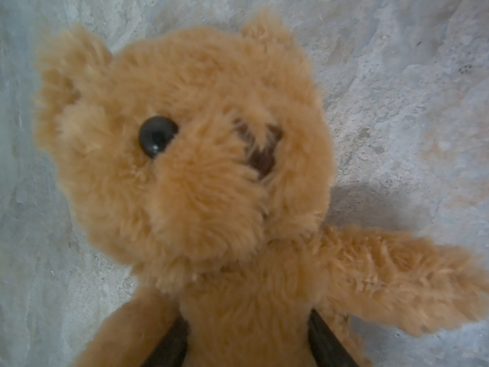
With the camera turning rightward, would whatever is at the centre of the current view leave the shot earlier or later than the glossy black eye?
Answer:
Later.
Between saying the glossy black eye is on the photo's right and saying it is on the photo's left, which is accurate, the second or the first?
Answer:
The second.
